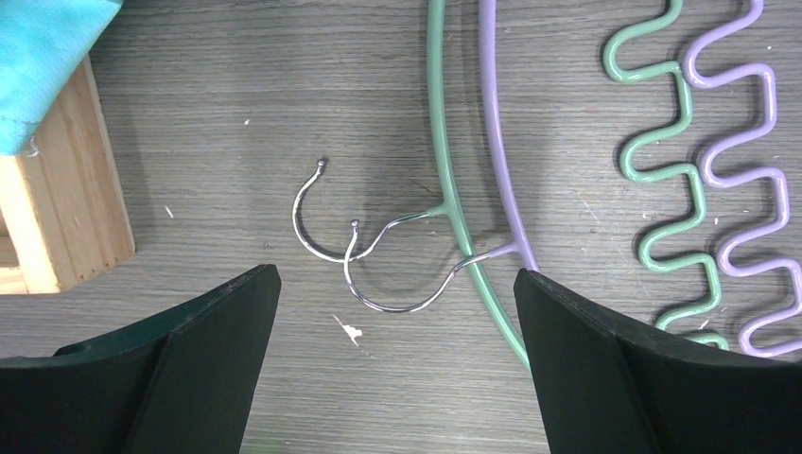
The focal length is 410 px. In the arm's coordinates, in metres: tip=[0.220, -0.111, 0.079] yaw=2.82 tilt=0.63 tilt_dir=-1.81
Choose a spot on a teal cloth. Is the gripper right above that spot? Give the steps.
Teal cloth: at (51, 28)
Spot straight below the gripper: (404, 232)
Gap right in the image ~ -0.134 m
Gap up in the image ~ 0.091 m
Image right, in the arm's axes = (cos(yaw), sin(yaw)) = (cos(2.82), sin(2.82)) = (-0.949, 0.316)
Image up, in the arm's axes = (-sin(yaw), cos(yaw)) = (-0.316, -0.949)
Move = gap right * image right + gap up * image up = -0.134 * (-0.949, 0.316) + 0.091 * (-0.316, -0.949) = (0.098, -0.129) m
New position = tip + move = (0.220, -0.111) + (0.098, -0.129) = (0.318, -0.240) m
Distance to move = sqrt(0.098**2 + (-0.129)**2) = 0.162 m
Lined up (within 0.02 m)? 0.162 >= 0.02, so no
